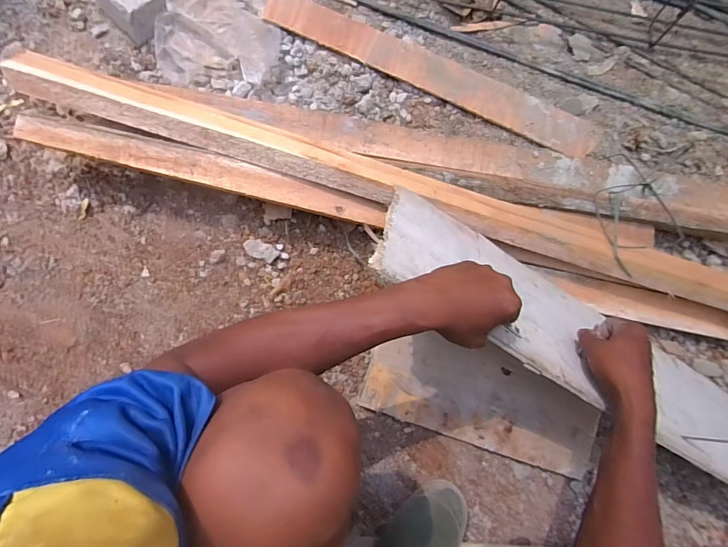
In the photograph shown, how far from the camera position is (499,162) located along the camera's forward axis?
0.74 meters

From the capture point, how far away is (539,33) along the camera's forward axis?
80.4 centimetres

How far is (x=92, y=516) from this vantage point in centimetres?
18.5

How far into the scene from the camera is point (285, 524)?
8.64 inches

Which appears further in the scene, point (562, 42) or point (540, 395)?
point (562, 42)

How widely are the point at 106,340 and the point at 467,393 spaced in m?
0.57

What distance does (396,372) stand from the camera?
66.9 cm

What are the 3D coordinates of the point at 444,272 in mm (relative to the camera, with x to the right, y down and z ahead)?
(82, -1, 407)

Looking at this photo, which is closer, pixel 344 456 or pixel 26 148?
pixel 344 456

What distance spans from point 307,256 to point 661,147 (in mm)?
717

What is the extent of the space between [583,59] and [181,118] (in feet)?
2.45

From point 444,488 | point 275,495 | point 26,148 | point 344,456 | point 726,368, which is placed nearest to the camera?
point 275,495

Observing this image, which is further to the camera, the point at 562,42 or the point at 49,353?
the point at 562,42

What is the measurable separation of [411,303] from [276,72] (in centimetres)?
62.3

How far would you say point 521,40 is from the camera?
2.643 ft

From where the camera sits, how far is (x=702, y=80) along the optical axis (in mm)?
802

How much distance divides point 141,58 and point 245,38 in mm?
202

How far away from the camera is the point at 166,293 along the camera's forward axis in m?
0.71

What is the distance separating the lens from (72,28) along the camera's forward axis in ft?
2.72

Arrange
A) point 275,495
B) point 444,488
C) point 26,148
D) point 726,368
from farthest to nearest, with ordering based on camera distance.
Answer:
point 26,148 → point 726,368 → point 444,488 → point 275,495

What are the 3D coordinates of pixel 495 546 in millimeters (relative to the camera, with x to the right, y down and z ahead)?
(204, 419, 601)

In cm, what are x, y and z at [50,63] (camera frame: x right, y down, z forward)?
(-44.7, -30.1, 66.6)

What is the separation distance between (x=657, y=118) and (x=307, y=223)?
2.355 feet
